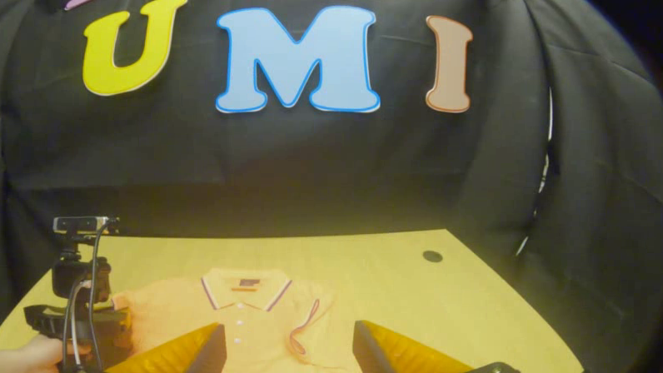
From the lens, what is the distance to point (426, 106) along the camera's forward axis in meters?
0.599

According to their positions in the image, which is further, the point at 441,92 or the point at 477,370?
the point at 441,92

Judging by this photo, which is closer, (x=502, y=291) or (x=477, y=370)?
(x=477, y=370)

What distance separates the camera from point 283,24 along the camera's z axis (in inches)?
18.37

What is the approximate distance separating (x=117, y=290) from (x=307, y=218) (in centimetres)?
49.6

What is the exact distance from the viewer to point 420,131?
626 mm

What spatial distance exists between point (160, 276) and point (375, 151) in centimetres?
58.2

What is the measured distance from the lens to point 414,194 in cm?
70.9

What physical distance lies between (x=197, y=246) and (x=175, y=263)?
0.295 ft

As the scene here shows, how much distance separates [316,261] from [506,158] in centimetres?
63.9

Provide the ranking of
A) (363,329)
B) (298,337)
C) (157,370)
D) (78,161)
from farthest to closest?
(78,161) → (298,337) → (363,329) → (157,370)

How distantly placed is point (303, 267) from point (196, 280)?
23.4cm

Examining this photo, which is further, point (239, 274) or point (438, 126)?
point (438, 126)

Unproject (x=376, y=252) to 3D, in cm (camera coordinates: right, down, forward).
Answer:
(11.5, 18.4, 64.1)

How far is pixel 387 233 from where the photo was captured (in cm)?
74.8

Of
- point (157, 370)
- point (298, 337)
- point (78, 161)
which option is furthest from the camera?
point (78, 161)

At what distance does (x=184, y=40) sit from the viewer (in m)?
0.438

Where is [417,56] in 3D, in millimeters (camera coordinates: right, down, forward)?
(215, -351, 536)

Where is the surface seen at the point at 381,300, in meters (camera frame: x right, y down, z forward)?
(0.103, 0.243, 0.460)

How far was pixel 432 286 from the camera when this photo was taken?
0.507m

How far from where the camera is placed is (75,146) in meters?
0.436

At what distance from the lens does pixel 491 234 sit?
28.38 inches

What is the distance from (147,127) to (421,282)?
72.7 cm
